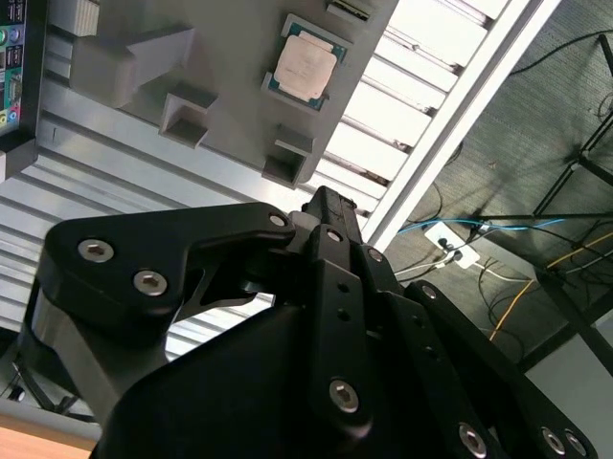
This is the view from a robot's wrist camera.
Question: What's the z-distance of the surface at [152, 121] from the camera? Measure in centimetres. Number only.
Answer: 35.7

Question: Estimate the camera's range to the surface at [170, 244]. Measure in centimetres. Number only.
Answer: 8.3

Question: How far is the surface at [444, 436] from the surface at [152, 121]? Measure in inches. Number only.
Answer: 14.3

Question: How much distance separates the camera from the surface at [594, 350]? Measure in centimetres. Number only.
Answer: 111.5

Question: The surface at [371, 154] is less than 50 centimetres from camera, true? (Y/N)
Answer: Y

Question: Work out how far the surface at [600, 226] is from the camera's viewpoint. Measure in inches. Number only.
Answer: 52.0

